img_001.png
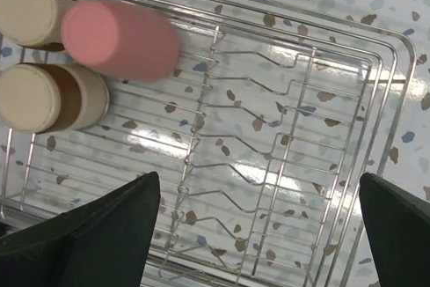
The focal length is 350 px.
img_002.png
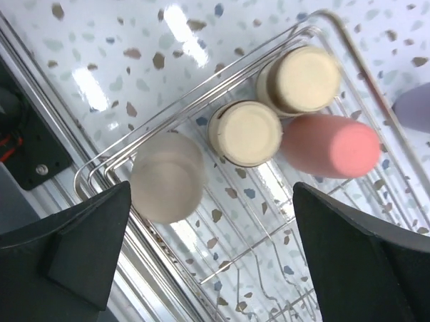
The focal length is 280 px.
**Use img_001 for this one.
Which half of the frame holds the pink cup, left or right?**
left

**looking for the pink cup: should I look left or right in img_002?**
right

